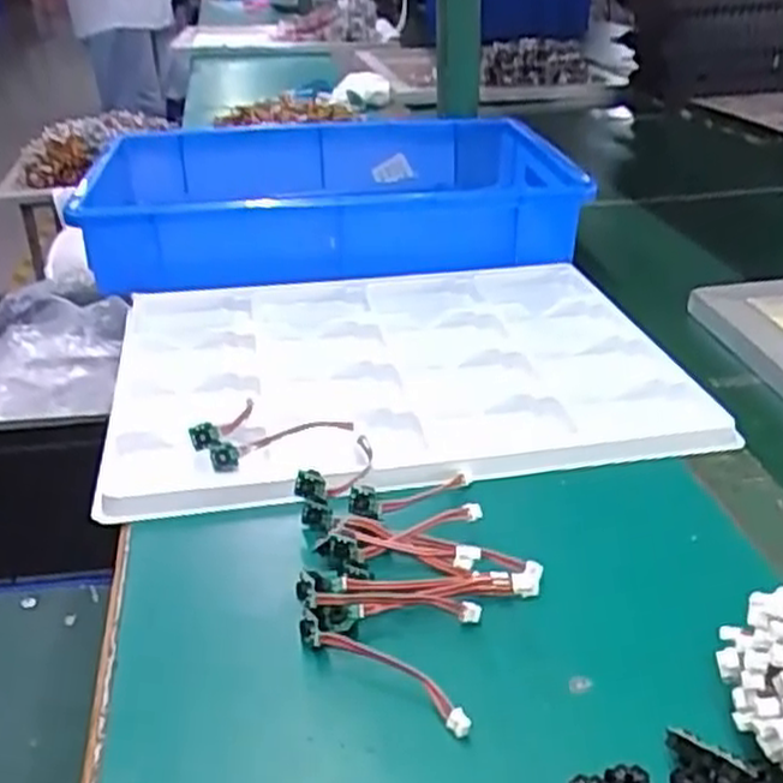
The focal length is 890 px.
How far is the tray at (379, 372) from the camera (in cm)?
60.0
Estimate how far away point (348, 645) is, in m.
0.357
